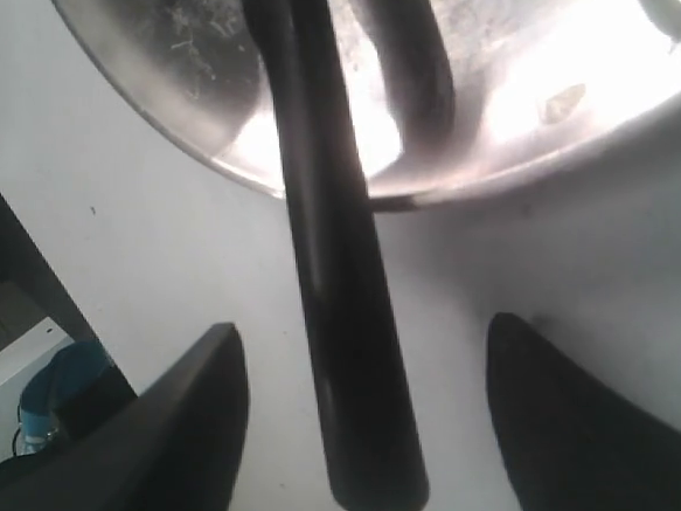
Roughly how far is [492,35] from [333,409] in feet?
0.254

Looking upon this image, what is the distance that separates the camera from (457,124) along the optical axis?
4.57 inches

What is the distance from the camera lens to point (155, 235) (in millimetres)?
219

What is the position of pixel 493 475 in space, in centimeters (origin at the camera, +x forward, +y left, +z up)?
(14.1, -3.7, -5.3)

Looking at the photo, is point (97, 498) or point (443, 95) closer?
point (97, 498)

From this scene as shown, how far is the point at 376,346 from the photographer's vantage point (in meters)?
0.109

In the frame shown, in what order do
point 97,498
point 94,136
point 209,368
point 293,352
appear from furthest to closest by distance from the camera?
point 94,136 > point 293,352 > point 209,368 > point 97,498

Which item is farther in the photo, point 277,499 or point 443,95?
point 277,499

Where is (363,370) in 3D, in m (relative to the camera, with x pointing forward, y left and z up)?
(0.109, -0.004, -0.021)

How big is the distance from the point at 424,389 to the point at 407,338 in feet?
0.046

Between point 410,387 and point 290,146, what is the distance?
7.4 centimetres

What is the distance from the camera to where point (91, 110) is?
22.6 cm

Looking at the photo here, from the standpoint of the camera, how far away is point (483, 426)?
14.0cm

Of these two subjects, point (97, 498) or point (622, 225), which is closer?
point (97, 498)

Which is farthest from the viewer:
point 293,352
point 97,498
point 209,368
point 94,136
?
point 94,136

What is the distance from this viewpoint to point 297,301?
0.175 meters

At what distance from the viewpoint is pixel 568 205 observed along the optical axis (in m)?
0.112

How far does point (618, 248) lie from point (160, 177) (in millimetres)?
154

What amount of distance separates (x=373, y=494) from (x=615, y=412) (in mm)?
47

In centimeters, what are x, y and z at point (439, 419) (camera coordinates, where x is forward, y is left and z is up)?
(14.8, -2.5, -4.2)

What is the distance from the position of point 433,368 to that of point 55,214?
209 millimetres

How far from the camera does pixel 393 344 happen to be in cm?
11.2

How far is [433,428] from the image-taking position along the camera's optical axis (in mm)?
150
